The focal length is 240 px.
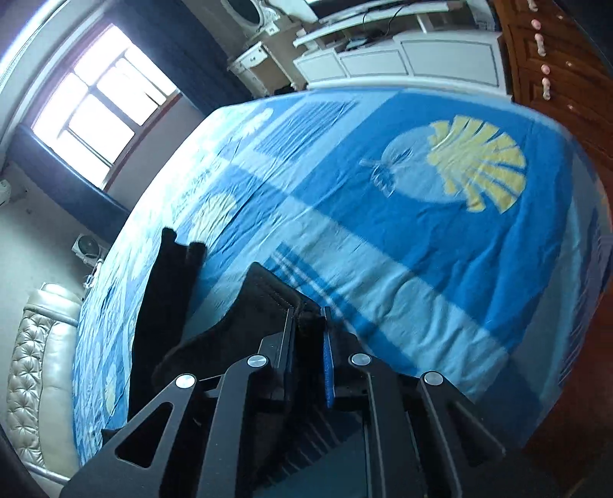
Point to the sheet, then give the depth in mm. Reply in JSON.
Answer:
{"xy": [382, 230], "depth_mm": 162}

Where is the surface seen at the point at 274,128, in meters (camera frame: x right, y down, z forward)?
(-0.065, -0.235, 0.378)

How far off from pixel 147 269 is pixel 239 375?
48.1 centimetres

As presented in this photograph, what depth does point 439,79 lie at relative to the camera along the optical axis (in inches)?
28.87

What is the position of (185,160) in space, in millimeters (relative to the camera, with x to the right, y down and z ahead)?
(-486, -377, 764)

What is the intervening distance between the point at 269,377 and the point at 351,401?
1.14 inches

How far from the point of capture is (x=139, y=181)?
2.226m

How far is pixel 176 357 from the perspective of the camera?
0.187 meters

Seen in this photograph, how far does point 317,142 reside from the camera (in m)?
0.268

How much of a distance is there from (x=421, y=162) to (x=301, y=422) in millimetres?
213

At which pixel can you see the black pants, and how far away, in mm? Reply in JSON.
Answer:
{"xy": [264, 303], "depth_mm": 175}

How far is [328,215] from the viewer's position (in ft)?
0.646

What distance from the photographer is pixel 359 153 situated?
0.708 feet

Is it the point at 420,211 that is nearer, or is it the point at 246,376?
the point at 246,376

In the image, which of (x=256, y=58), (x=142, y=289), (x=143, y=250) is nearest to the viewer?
(x=142, y=289)

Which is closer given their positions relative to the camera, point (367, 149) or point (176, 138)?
point (367, 149)

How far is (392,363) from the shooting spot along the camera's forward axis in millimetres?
116

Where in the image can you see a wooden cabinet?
[555, 76]

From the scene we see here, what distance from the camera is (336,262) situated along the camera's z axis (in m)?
0.170

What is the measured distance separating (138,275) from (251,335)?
18.05 inches
